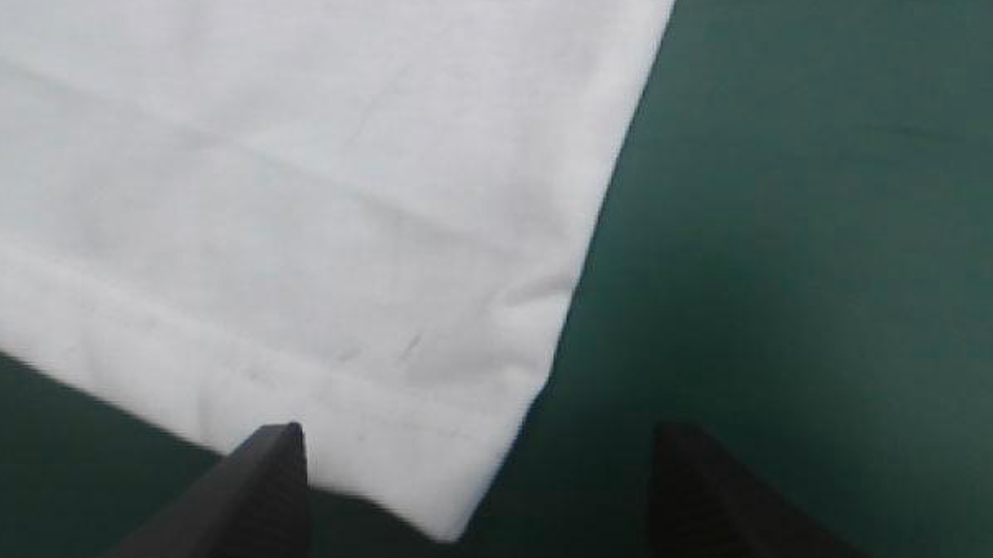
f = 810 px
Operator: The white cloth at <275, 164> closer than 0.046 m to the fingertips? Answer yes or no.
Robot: No.
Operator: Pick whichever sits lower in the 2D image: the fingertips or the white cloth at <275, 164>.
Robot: The fingertips.
